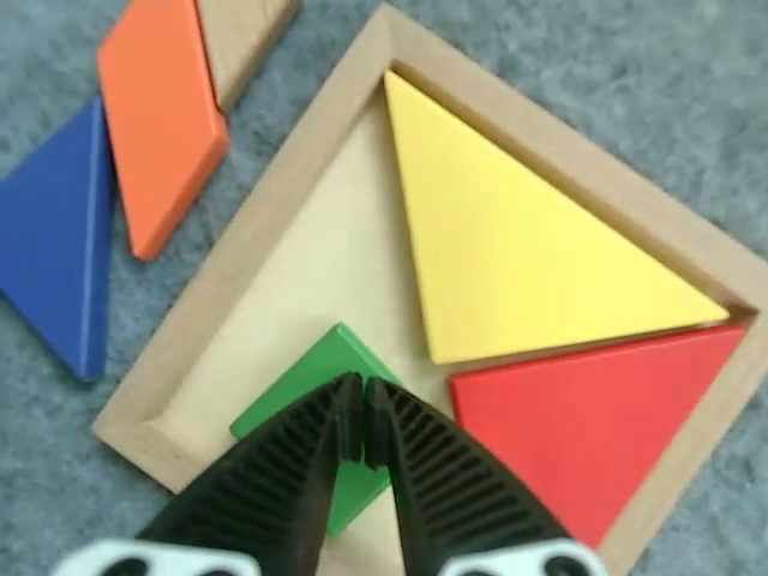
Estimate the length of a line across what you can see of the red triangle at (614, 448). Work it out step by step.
Real size ≈ 3.7 cm
Endpoints: (596, 349), (626, 506)
Size in the image = √((626 - 596)² + (506 - 349)²) = 160 px
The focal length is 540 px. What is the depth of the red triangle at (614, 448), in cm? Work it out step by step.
Depth = focal length × real size / size in the image = 540 × 3.7 / 160 = 12.5 cm
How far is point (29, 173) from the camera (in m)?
0.124
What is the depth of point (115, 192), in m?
0.132
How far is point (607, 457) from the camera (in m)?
0.124
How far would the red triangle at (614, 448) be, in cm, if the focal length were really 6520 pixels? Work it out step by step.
Depth = focal length × real size / size in the image = 6520 × 3.7 / 160 = 150.8 cm
